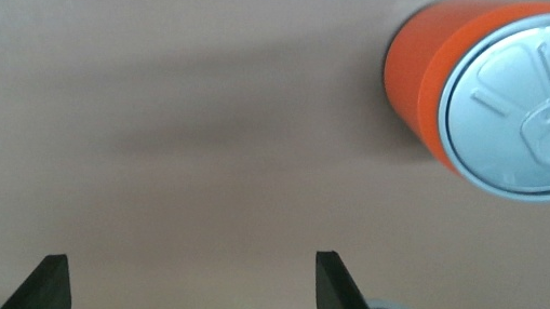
the orange can @ column 473, row 66 lateral side = Right.
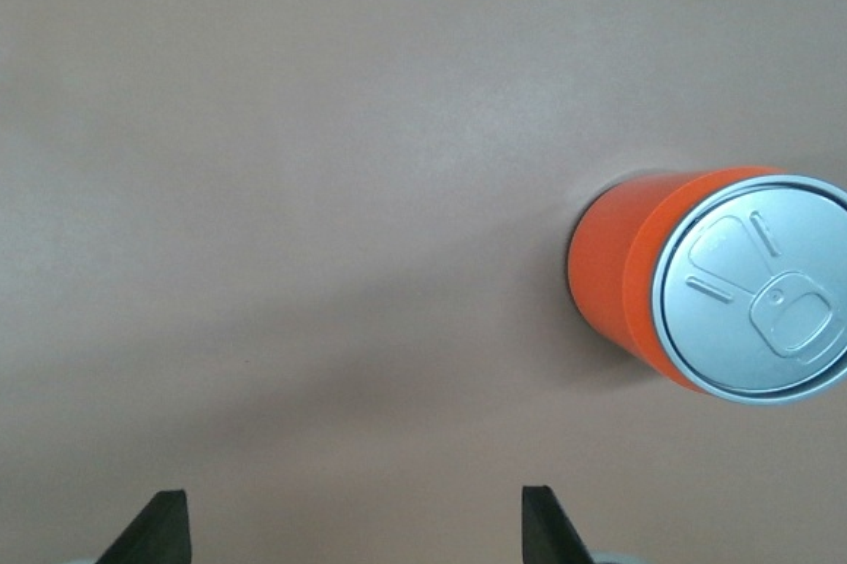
the orange can @ column 719, row 273 lateral side = Right.
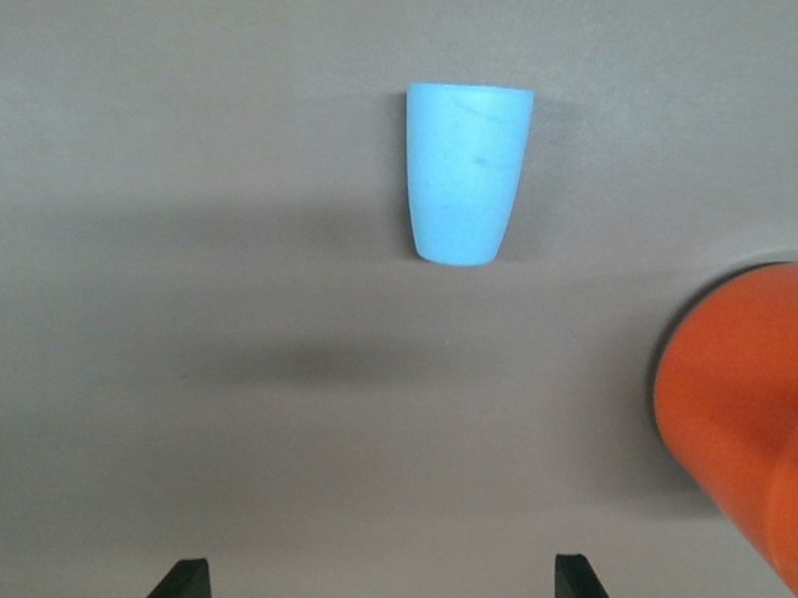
the cup @ column 467, row 132 lateral side = Right.
